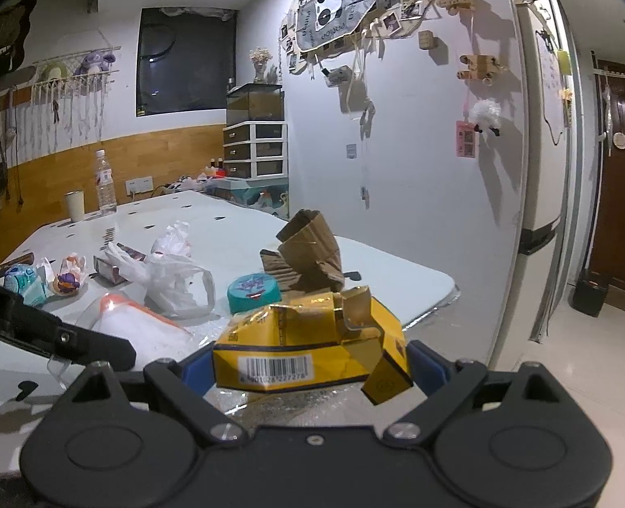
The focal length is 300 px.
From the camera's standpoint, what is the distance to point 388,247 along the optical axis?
1.10 meters

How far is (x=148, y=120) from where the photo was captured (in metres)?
1.54

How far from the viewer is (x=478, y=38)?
1.952ft

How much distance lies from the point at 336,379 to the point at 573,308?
2.26m

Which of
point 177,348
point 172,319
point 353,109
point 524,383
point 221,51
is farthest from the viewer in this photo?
point 221,51

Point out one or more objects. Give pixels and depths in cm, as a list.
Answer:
- crumpled yellow cigarette carton [306,349]: 12.1 cm

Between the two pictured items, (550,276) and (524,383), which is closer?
(524,383)

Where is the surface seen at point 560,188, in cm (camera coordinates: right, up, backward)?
(91.9, 26.1, -82.6)

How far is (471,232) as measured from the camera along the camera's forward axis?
0.80 meters

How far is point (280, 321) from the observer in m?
0.13

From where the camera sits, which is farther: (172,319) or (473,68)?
(473,68)

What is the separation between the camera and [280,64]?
1392 millimetres

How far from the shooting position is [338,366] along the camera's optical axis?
116mm

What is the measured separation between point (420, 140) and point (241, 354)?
0.93 metres

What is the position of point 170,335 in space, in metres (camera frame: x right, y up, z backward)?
(-0.087, -0.049, -0.166)

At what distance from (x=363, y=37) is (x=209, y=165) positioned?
1260mm

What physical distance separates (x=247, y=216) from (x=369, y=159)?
61.7cm

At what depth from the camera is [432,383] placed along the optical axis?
3.78 inches
